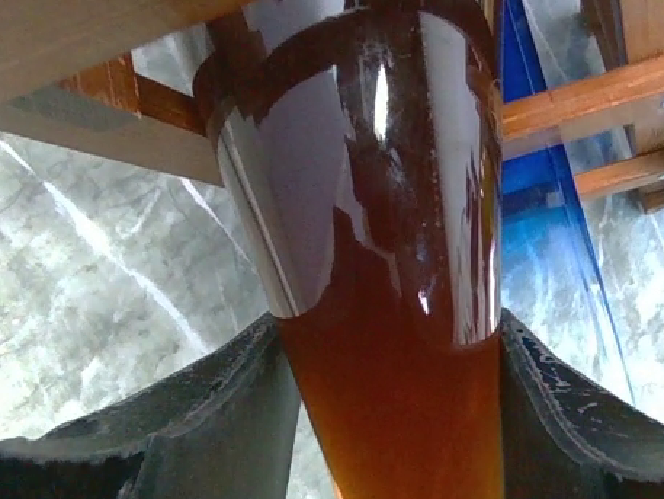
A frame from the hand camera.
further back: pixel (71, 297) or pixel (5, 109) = pixel (71, 297)
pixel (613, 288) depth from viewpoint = 31.5 centimetres
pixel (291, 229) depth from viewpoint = 11.0 centimetres
